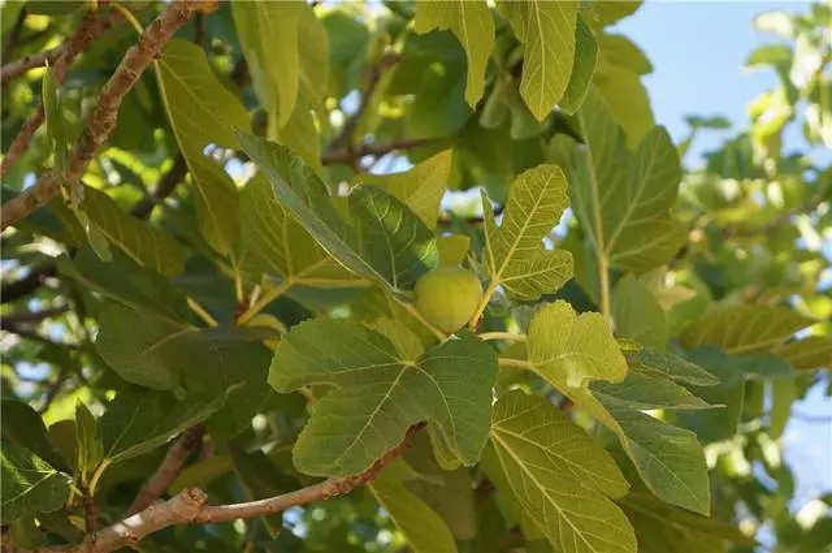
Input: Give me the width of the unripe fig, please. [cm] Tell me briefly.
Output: Somewhere near 3.8 cm.
